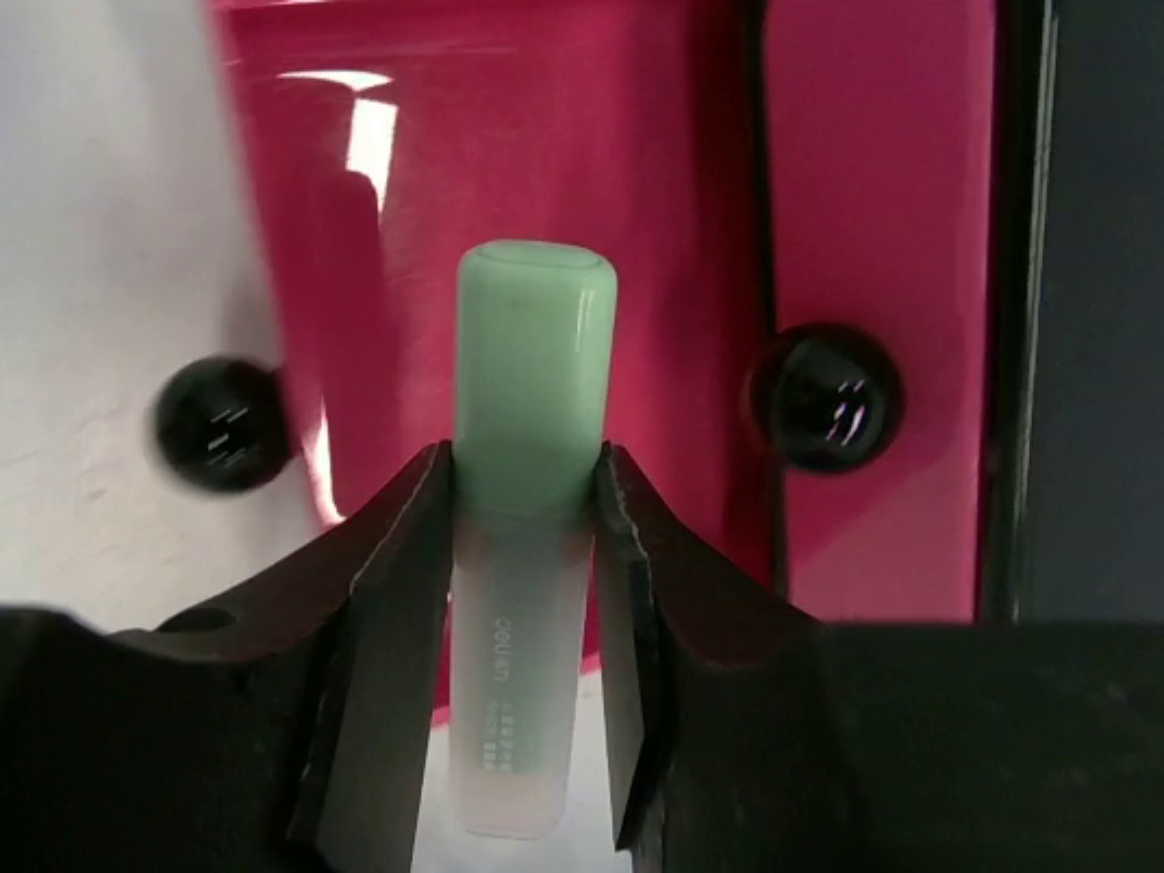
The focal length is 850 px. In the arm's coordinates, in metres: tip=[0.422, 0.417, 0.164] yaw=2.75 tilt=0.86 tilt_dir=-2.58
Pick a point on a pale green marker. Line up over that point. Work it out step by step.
Pale green marker: at (535, 483)
Spot straight below the gripper: (524, 459)
Offset right in the image ≈ -0.007 m
Offset up in the image ≈ 0.001 m
Image right, in the arm's axes = (cos(yaw), sin(yaw)) = (cos(2.75), sin(2.75)) = (-0.924, 0.382)
Image up, in the arm's axes = (-sin(yaw), cos(yaw)) = (-0.382, -0.924)
Move = offset right × image right + offset up × image up = -0.007 × (-0.924, 0.382) + 0.001 × (-0.382, -0.924) = (0.006, -0.004) m
Target = tip + move = (0.422, 0.417) + (0.006, -0.004) = (0.428, 0.413) m
Distance to move = √(0.006² + (-0.004)²) = 0.007 m
Lined up to begin with (within 0.02 m)? 0.007 < 0.02, so yes
